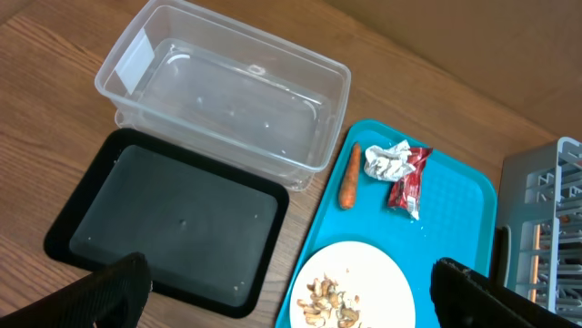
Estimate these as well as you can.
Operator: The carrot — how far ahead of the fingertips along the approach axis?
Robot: To be level with the carrot, the gripper must still advance 33.7 cm.
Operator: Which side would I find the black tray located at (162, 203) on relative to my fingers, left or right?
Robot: The lateral correction needed for the black tray is to the left.
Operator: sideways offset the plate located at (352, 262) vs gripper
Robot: Seen from the wrist camera, the plate located at (352, 262) is offset from the fingertips by 9.2 cm to the right.
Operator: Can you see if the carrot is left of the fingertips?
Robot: no
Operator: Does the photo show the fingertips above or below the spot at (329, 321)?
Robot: In the photo, the fingertips are above the spot at (329, 321).
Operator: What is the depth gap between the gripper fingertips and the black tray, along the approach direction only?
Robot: Depth-wise, along the approach, the black tray lies in front of the fingers by 28.6 cm.
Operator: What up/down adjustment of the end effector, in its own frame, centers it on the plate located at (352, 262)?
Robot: The gripper's vertical error to the plate located at (352, 262), expressed in its own frame, is 26.1 cm down.
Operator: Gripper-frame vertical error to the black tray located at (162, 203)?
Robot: The up/down offset of the black tray located at (162, 203) from the tool axis, in the gripper's frame, is 16.4 cm down.
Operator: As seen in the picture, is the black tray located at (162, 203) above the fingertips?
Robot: Yes.
